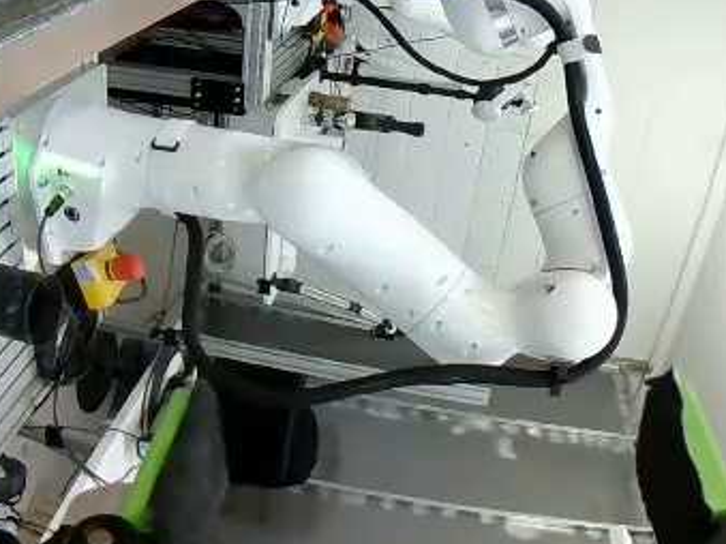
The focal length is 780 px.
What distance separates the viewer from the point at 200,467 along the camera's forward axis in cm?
13.0

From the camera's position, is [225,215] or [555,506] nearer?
[225,215]

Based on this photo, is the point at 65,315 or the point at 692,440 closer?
the point at 692,440

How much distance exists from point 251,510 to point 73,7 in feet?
9.386

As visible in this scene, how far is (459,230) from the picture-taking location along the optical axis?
397.4 centimetres

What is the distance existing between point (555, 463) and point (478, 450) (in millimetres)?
385

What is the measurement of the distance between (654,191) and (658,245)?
0.305m

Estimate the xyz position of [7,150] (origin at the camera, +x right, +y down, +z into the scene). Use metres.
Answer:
(-0.412, -0.133, 0.825)

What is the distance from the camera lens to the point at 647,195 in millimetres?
3741

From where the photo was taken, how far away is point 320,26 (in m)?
2.353

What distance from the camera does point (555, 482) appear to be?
3.490 metres

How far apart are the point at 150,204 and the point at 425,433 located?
2937 mm

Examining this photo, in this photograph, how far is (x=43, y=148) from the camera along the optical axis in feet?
2.844

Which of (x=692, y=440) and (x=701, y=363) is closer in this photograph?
(x=692, y=440)

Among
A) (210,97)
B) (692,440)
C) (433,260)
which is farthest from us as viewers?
(210,97)

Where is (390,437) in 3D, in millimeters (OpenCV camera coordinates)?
(128, 785, 3609)

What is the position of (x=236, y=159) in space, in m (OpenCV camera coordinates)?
(-0.146, -0.128, 0.877)

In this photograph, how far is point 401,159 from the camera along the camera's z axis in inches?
151.47

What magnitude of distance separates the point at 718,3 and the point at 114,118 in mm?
3242

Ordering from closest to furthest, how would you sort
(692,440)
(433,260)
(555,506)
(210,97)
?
(692,440) < (433,260) < (210,97) < (555,506)

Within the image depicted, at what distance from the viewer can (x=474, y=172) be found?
3.813m

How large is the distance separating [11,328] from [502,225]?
3333 millimetres

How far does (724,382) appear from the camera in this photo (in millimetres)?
3353
